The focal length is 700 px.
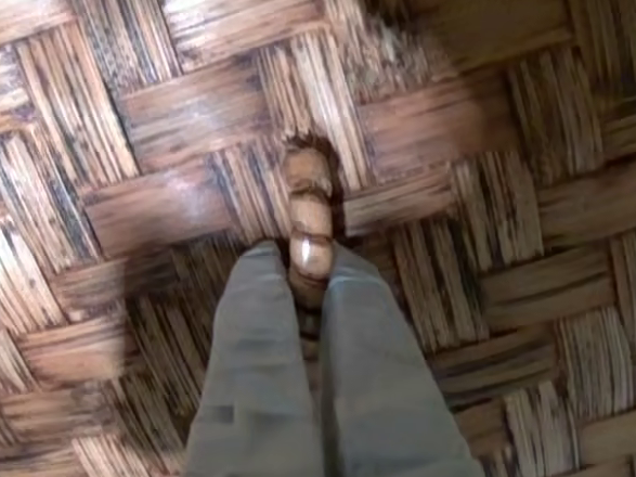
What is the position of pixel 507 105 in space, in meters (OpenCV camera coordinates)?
(0.031, -0.022, 0.124)

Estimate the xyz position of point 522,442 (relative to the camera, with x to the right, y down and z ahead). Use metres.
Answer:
(0.043, 0.043, 0.152)

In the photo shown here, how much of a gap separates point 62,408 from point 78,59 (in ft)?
0.24

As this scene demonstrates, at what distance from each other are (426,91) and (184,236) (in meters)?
0.05

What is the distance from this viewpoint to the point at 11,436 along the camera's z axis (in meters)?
0.15

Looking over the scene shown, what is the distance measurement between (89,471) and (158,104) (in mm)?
84

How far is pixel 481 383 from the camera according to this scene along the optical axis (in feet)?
0.47

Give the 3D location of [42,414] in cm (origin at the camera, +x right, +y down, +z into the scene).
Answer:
(-5.9, 3.8, 14.4)

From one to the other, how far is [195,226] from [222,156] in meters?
0.01

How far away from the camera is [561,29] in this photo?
0.12 m

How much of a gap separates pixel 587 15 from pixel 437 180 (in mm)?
35

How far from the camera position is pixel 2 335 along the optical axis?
13.6 centimetres

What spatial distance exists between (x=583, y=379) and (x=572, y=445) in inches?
0.67

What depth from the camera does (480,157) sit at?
127 mm

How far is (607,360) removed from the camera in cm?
14.6

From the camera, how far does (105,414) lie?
143 millimetres

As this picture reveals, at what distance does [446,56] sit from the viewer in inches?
4.74

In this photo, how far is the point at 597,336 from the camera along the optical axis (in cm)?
14.3
